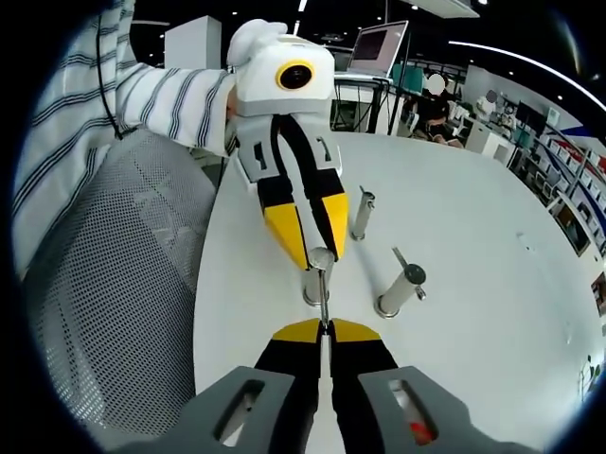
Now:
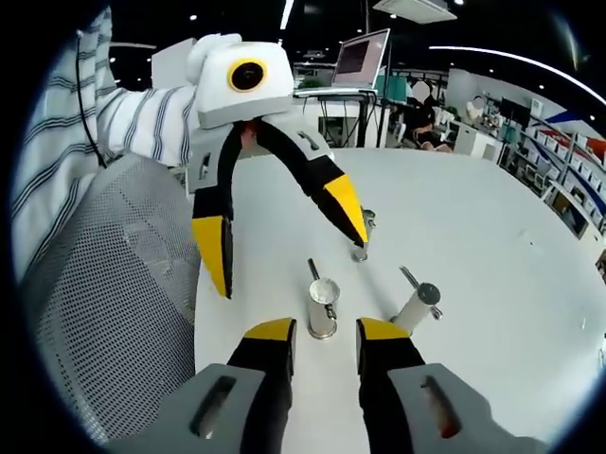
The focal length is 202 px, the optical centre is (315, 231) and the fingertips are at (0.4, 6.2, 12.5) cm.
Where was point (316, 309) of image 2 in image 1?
[311, 279]
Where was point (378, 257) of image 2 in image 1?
[373, 236]
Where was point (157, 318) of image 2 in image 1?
[160, 283]
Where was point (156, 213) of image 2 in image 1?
[165, 182]
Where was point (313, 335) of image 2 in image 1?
[308, 301]
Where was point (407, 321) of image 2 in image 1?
[395, 298]
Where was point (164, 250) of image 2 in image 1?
[170, 218]
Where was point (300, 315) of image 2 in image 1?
[297, 284]
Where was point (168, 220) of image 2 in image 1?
[176, 190]
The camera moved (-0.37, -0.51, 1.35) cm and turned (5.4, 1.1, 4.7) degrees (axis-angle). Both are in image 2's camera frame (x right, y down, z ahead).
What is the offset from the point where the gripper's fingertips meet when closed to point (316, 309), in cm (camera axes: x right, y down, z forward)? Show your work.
In image 1: (311, 279)
Lens distortion: too large to triangulate
Estimated depth ≈ 12.5 cm
Right of the camera ≈ 0.1 cm
Down from the camera ≈ 5.1 cm
Offset = (right, down, depth) - fingertips = (0.1, 5.1, 12.5) - (0.4, 6.2, 12.5) = (-0.3, -1.1, 0.0) cm
Would the fingertips close on that exact spot? maybe
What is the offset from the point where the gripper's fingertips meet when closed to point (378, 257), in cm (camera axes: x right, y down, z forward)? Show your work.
In image 1: (373, 236)
Lens distortion: small
With the camera's turn undone = (373, 236) rotated by (-5.4, -1.1, -4.7) degrees = (370, 250)
Disparity in x = 370 - 378 = -8 px, too small to triangulate
Estimated depth ≈ 22.7 cm
Right of the camera ≈ 7.3 cm
Down from the camera ≈ 3.0 cm
Offset = (right, down, depth) - fingertips = (7.3, 3.0, 22.7) - (0.4, 6.2, 12.5) = (6.9, -3.2, 10.2) cm
Would the fingertips close on that exact spot? no
